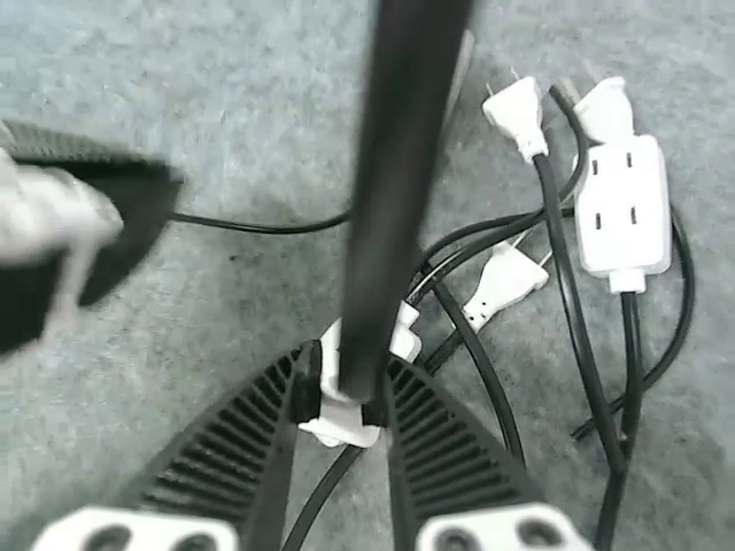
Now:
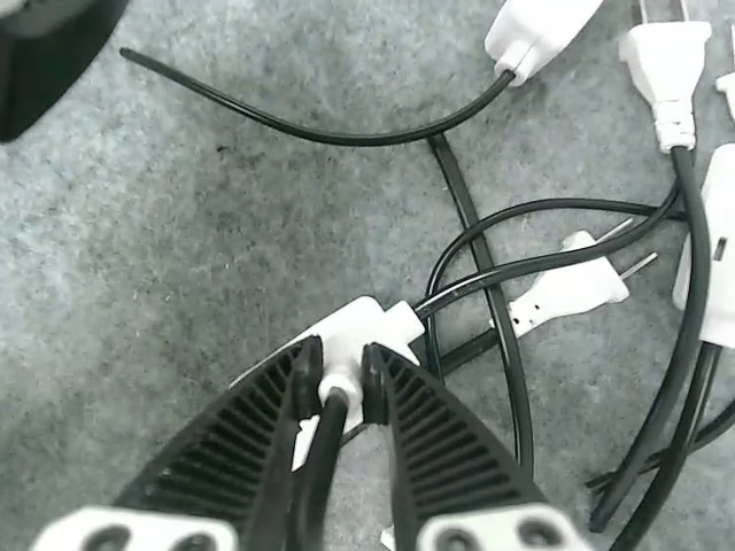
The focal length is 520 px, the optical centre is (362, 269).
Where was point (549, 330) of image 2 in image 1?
[500, 319]
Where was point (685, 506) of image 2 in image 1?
[666, 436]
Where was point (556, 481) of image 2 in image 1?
[546, 441]
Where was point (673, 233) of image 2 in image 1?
[567, 226]
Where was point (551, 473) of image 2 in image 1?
[540, 436]
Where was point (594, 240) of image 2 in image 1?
[511, 245]
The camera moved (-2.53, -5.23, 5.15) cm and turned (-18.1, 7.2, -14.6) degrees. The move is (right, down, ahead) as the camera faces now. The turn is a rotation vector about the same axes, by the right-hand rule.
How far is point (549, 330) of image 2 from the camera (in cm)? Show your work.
Match in image 1: (500, 319)
Lens distortion: small
With the camera's turn undone = (500, 319) rotated by (18.1, -7.2, 14.6) degrees = (437, 180)
Shift in y = 180 - 330 = -150 px
Pixels from centre = 180 - 269 = -89 px
Depth = (focal length × move down - pixels from centre × move ahead) / shift = (520 × (-5.23) - (-89) × 5.15) / (-150) = (-2719.6 - (-458.35)) / (-150) = -2261.25 / (-150) = 15.1 cm
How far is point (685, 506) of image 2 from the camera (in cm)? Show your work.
Match in image 1: (666, 436)
Lens distortion: small
With the camera's turn undone = (666, 436) rotated by (18.1, -7.2, 14.6) degrees = (543, 318)
Shift in y = 318 - 506 = -188 px
Pixels from centre = 318 - 269 = 49 px
Depth = (focal length × move down - pixels from centre × move ahead) / shift = (520 × (-5.23) - 49 × 5.15) / (-188) = (-2719.6 - 252.35) / (-188) = -2971.95 / (-188) = 15.8 cm
